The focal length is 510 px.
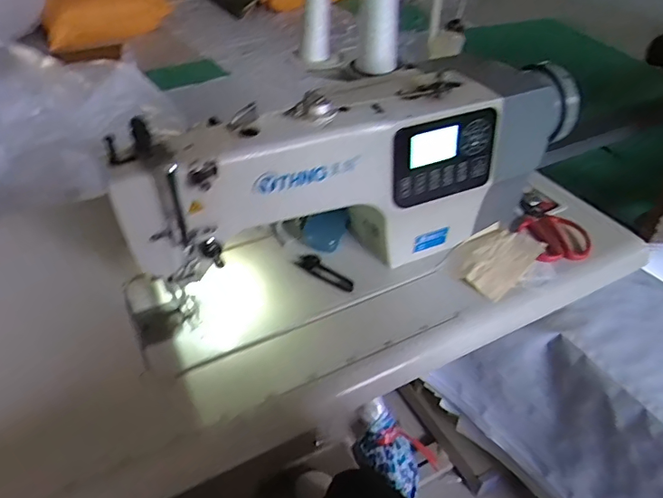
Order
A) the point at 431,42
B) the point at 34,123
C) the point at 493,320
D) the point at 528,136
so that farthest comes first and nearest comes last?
the point at 34,123, the point at 431,42, the point at 528,136, the point at 493,320

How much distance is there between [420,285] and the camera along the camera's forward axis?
0.70 meters

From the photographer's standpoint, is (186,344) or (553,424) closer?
(186,344)

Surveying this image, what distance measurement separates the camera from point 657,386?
788 millimetres

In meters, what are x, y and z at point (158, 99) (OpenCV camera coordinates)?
(-0.630, -0.546, 1.848)

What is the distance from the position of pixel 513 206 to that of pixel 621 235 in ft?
0.54

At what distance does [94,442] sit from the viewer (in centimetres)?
49.6

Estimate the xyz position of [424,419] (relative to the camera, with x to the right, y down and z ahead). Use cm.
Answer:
(23.7, 43.3, 128.8)

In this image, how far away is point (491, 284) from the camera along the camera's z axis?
66.8 centimetres

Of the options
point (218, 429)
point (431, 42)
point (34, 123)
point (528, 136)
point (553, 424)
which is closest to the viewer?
point (218, 429)

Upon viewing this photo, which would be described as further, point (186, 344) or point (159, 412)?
point (186, 344)

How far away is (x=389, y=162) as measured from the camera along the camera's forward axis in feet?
1.94

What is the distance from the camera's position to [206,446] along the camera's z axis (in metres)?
0.53

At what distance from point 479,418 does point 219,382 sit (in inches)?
25.93

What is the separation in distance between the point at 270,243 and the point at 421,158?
25.1 centimetres

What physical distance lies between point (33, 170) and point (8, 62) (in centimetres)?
50.6

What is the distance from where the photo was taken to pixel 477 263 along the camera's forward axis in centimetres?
69.8

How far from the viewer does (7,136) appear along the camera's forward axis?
1460 millimetres

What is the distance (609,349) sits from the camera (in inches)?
32.61

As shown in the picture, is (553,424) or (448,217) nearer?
(448,217)

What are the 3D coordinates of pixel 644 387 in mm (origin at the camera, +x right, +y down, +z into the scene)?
(486, 214, 787)

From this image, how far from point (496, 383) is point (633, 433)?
0.837 feet

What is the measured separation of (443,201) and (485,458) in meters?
0.78
